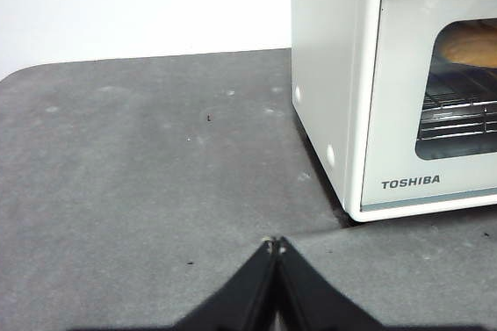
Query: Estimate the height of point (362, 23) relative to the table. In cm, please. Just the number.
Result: 15.7
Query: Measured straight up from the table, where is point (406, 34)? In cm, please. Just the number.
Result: 15.1
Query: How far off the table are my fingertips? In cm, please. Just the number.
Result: 11.6
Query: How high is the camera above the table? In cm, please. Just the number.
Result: 20.9
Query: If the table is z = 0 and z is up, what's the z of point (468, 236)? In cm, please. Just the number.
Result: 0.0
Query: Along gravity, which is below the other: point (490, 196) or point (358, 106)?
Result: point (490, 196)
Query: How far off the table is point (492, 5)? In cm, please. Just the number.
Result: 16.2
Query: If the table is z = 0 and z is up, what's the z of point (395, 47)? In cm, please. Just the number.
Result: 14.5
